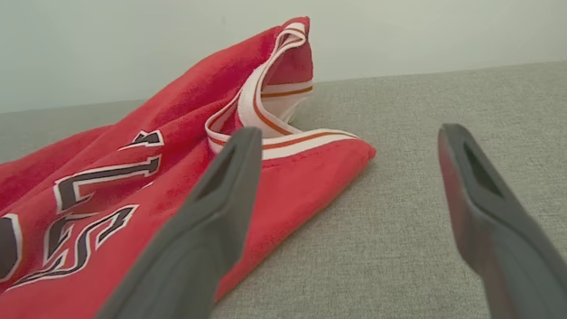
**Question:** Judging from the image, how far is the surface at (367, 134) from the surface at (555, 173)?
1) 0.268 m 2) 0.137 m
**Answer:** 2)

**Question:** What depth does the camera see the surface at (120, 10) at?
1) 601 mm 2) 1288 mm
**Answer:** 1)

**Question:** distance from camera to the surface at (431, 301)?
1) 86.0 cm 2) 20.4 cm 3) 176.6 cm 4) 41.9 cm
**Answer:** 2)

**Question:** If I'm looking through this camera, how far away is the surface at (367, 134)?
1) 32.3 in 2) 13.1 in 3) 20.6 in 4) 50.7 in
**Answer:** 2)

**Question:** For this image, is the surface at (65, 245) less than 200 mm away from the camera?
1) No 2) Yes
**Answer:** 1)

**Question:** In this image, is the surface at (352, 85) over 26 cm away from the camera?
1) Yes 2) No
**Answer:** 1)

